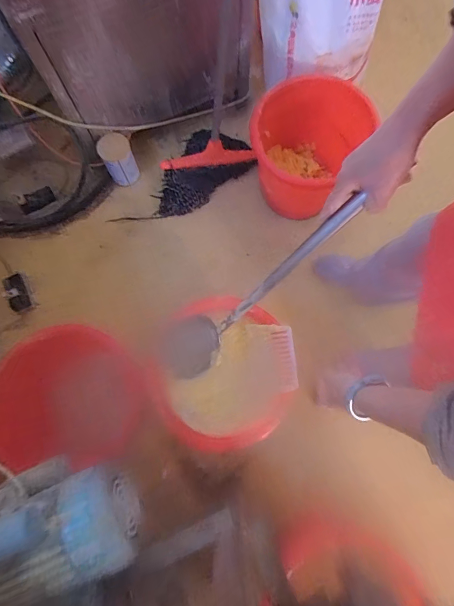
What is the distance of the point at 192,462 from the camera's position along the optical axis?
3.395ft

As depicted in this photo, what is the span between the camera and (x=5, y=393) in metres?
0.85

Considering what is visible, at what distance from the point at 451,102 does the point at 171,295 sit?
37.58 inches

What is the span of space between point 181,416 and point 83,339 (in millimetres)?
298

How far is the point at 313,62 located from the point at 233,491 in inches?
46.48

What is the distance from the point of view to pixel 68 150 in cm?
130.9

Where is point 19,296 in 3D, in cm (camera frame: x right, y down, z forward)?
(-63.8, -2.1, 113.7)

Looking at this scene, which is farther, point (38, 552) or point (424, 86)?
point (38, 552)

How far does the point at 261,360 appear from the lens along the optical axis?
84.1 centimetres

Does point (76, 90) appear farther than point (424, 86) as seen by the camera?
Yes

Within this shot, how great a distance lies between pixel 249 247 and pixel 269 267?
0.09 metres

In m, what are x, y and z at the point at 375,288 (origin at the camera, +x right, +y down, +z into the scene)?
(0.347, -0.033, 0.866)

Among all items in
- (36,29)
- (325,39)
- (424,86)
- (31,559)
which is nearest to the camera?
(424,86)

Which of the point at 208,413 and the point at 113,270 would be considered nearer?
the point at 208,413

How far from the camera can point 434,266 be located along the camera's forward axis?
0.61 meters

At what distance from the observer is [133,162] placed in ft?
3.89

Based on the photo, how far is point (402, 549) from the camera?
39.77 inches

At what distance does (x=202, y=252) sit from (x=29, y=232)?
590 mm

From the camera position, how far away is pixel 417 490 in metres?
1.12

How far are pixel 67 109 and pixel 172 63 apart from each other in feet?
1.06

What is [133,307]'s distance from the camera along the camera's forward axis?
1200 mm

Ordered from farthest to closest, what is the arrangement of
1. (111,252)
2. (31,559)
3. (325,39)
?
(111,252) > (325,39) > (31,559)

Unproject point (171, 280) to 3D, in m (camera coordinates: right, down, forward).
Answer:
(-0.183, -0.075, 1.215)
